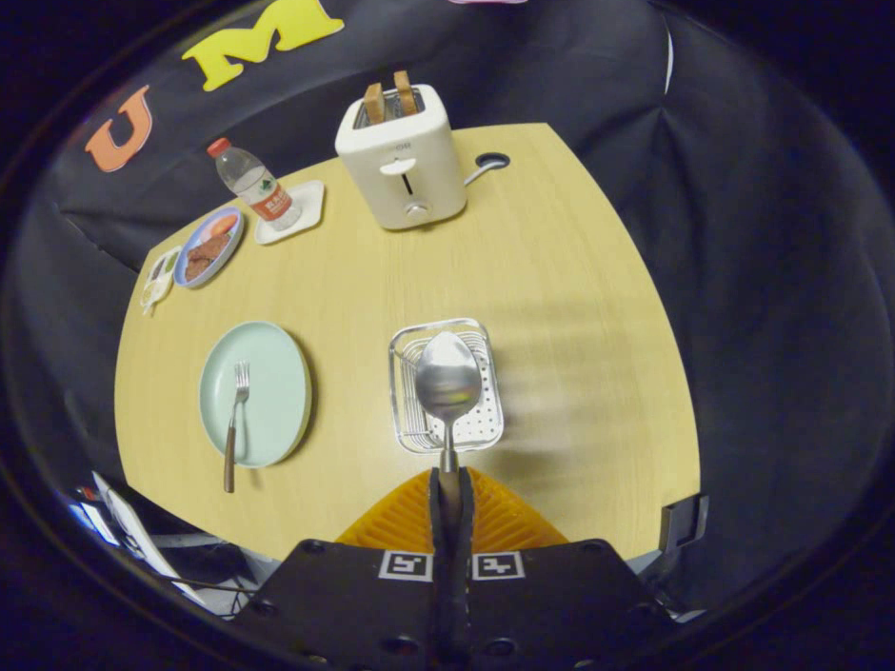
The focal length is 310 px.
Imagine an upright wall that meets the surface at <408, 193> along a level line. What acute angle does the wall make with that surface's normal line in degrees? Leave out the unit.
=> 87
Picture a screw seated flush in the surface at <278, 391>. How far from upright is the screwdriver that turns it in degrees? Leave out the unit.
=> 3
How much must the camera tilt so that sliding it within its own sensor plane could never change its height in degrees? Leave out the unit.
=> 21
